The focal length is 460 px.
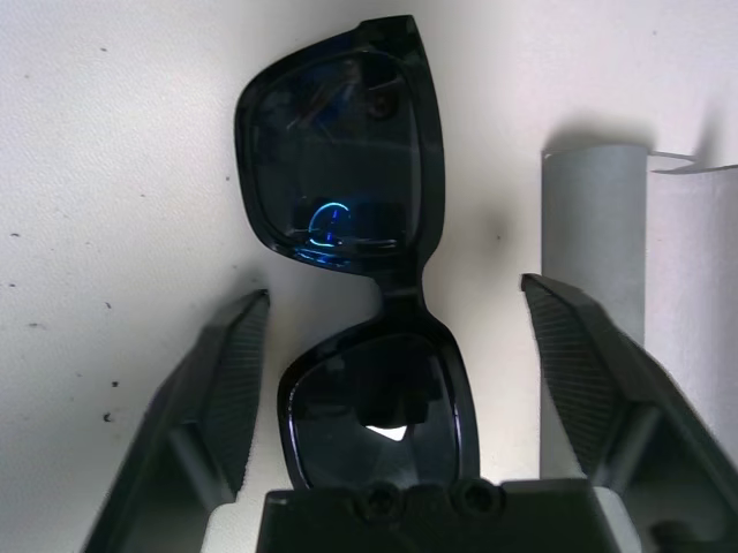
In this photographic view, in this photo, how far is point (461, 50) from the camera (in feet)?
0.548

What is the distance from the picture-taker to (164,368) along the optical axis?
0.133m

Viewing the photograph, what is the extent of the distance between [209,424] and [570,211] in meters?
0.137

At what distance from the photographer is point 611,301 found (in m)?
0.158

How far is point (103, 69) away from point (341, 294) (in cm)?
9.5

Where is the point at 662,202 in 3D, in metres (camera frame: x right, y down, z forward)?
(0.133, -0.033, 0.199)

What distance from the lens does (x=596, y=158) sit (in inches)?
6.08

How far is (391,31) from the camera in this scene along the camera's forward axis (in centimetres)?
13.5

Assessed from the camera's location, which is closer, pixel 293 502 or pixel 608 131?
pixel 293 502

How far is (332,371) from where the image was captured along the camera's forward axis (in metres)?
0.138

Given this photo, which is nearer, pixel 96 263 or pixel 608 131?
pixel 96 263

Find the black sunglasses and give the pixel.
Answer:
(347,196)

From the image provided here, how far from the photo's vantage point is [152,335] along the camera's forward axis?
132 millimetres

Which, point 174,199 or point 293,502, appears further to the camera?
point 174,199

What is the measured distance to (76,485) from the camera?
4.94 inches

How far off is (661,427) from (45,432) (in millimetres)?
145

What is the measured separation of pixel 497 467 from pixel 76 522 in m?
0.144

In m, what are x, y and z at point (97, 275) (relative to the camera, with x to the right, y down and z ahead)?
(-0.074, 0.000, 0.126)
